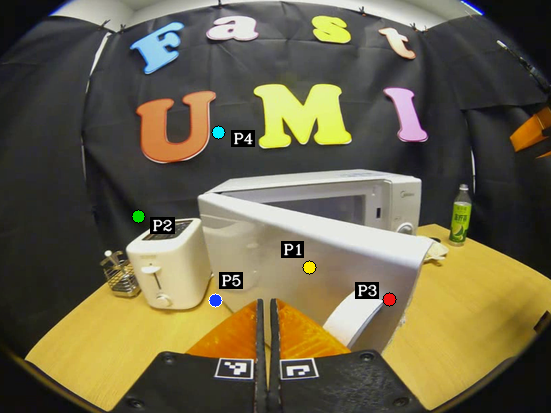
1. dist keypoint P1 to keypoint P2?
Around 29.5 inches, point to point.
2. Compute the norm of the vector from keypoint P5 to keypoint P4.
About 23.4 inches, straight-line.
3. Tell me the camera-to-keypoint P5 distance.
Close to 15.7 inches.
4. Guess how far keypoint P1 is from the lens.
It's 5.9 inches away.
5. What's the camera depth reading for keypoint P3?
Roughly 4.1 inches.
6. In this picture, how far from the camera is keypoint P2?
Approximately 26.8 inches.
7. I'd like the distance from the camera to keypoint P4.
Estimated at 27.2 inches.
